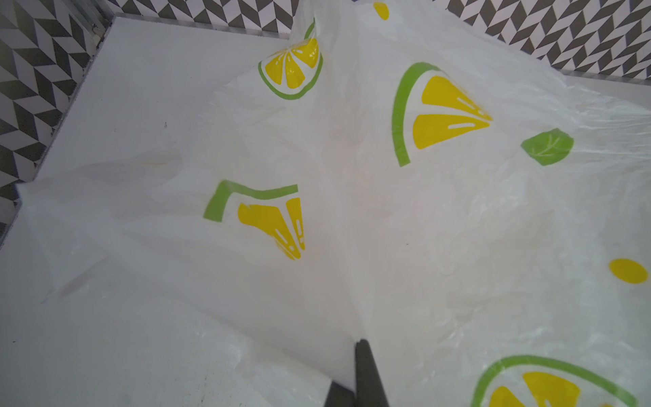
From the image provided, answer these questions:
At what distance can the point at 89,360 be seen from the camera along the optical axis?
0.637 ft

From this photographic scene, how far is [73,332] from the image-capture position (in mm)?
199

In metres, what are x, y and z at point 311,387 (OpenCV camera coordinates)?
(-0.030, 0.150, 0.212)

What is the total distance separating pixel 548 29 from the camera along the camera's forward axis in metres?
0.357

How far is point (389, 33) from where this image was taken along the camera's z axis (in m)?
0.159

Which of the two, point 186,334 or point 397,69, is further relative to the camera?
point 186,334

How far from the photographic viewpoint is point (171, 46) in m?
0.325

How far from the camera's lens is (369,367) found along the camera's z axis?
0.238 ft

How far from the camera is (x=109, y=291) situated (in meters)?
0.212

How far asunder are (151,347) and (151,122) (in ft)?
0.779

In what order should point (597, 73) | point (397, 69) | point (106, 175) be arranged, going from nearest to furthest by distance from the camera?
point (397, 69) → point (106, 175) → point (597, 73)

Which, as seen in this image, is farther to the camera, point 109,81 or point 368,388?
point 109,81

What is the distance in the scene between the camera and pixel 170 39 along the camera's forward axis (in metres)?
0.330

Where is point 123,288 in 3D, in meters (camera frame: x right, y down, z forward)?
(-0.207, 0.064, 0.214)

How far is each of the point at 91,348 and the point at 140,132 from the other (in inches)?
8.45

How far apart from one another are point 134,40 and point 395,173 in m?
0.420

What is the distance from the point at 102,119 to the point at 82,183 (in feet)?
0.256
